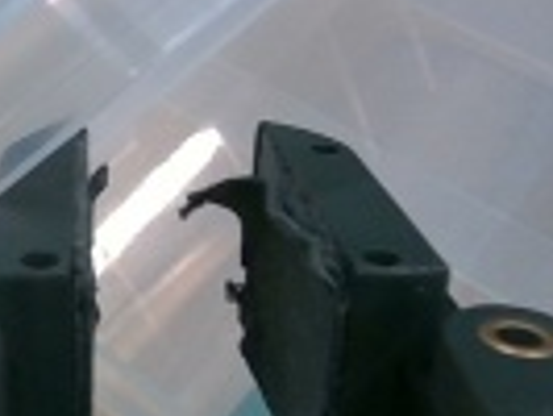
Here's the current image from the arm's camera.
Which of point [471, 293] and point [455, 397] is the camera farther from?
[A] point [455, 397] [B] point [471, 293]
B
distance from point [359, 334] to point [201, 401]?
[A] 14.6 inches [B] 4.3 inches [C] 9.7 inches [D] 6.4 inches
C
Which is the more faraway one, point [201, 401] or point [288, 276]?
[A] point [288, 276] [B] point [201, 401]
B
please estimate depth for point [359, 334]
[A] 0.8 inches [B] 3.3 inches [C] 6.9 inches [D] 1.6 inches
B
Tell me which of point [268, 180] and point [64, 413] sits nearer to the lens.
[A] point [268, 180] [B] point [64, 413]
B
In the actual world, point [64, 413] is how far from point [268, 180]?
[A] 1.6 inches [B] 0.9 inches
A
